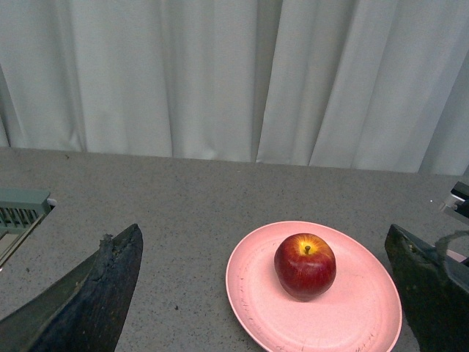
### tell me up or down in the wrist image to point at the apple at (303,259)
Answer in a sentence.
The answer is down.

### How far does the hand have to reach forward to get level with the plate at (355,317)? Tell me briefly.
Estimated 15.5 cm.

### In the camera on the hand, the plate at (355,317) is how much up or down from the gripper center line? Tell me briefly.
Around 27.0 cm down, I think.

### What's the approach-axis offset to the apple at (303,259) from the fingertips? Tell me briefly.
Approximately 18.1 cm.

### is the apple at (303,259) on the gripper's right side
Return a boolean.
True

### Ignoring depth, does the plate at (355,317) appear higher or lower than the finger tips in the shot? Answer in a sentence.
The plate at (355,317) is lower in the shot.

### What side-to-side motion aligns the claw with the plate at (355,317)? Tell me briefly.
Maybe 14.6 cm to the right.

